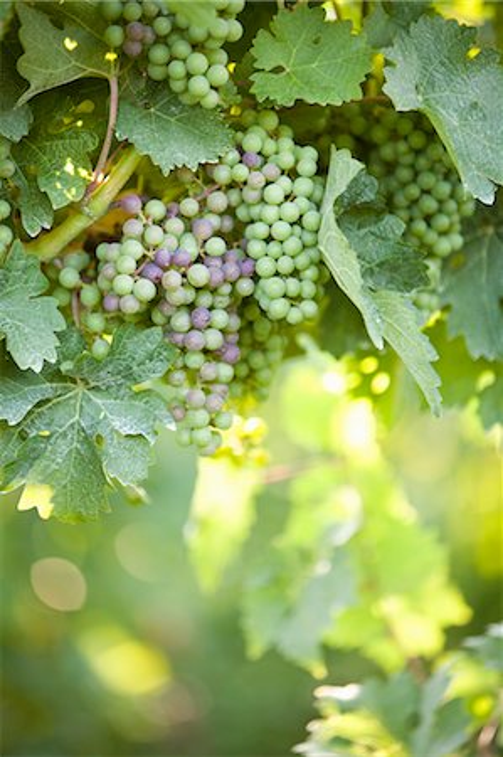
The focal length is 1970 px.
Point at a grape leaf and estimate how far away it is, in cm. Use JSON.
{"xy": [372, 303], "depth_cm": 95.4}
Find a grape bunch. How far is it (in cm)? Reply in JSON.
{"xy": [212, 273], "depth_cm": 95.4}
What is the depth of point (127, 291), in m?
0.95
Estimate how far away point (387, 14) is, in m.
1.02
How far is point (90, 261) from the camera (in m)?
0.99
